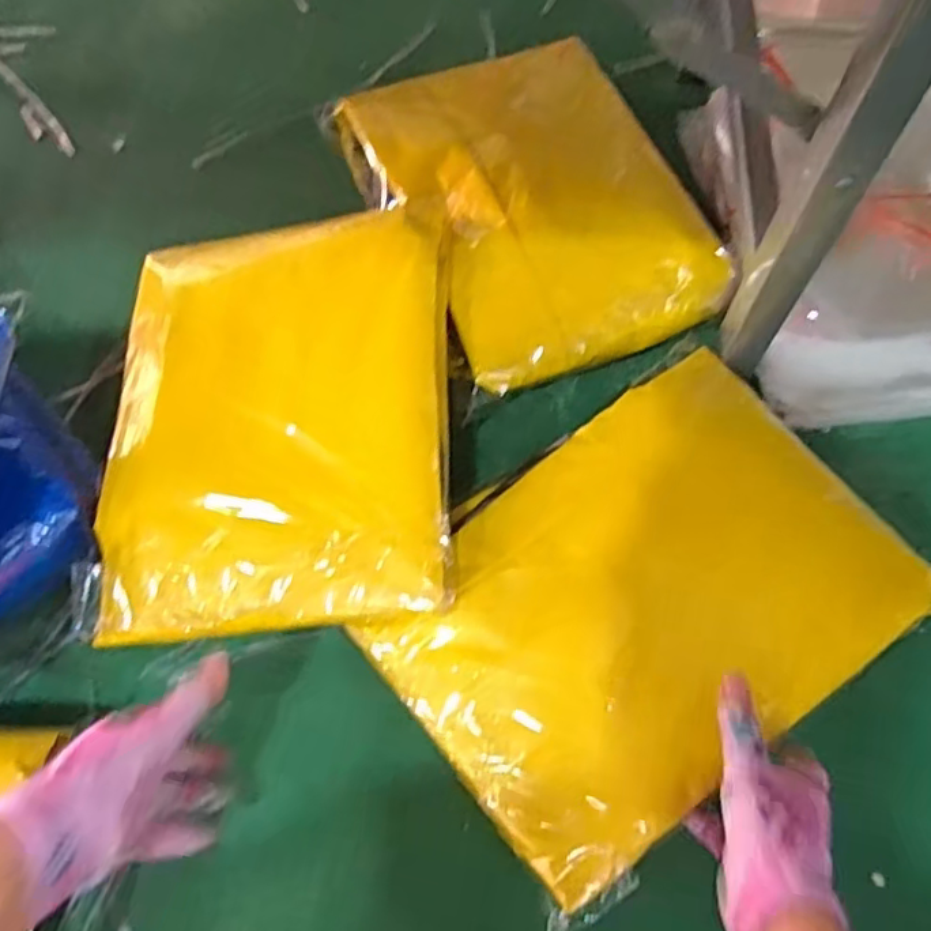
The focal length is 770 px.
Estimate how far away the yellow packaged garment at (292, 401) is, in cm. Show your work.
Opposite edges: (270, 231), (270, 629)
True span ~ 28.0 cm
Apparent span = 629 - 231 = 398 px
Distance = focal length * true span / apparent span = 770 * 28.0 / 398 = 54.2 cm
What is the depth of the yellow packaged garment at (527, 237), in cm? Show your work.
Opposite edges: (447, 69), (622, 355)
True span ~ 27.6 cm
Apparent span = sqrt((622 - 447)**2 + (355 - 69)**2) = 335 px
Distance = focal length * true span / apparent span = 770 * 27.6 / 335 = 63.4 cm
